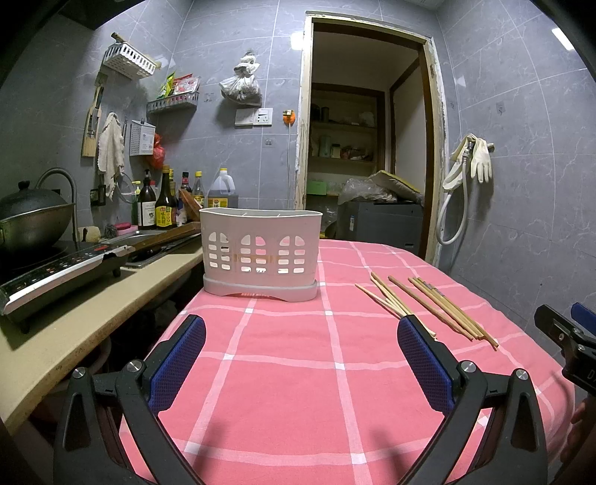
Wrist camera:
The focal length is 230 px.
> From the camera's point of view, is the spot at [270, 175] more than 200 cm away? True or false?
false
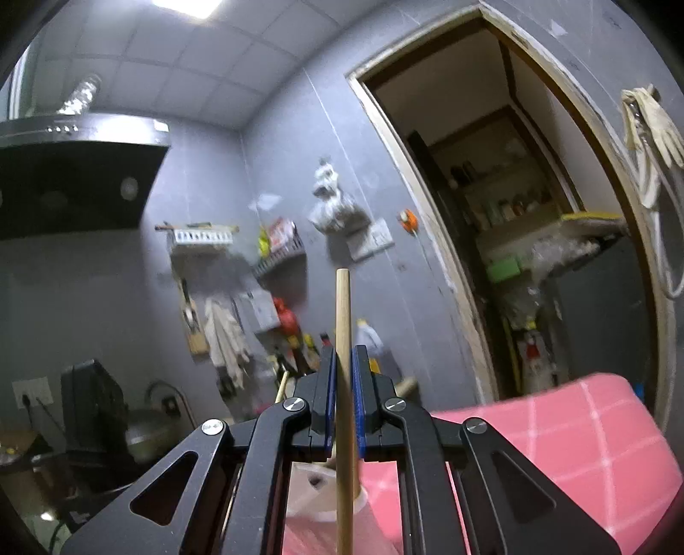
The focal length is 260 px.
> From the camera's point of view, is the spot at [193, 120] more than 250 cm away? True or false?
false
